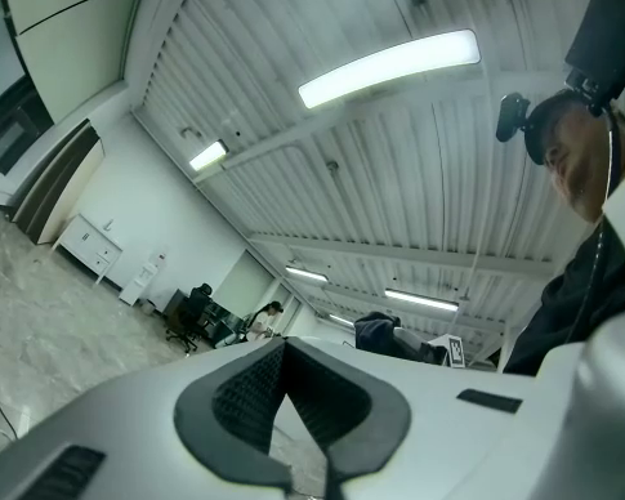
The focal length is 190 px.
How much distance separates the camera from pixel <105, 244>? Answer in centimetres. Approximately 221.1 cm.
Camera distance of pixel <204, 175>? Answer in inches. Approximately 126.6 in.
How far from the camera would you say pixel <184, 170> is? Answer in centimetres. Approximately 344.1 cm.
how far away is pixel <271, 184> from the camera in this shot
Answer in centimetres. Approximately 297.6 cm.
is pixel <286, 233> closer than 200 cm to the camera No.
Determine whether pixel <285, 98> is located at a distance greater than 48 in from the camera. Yes.
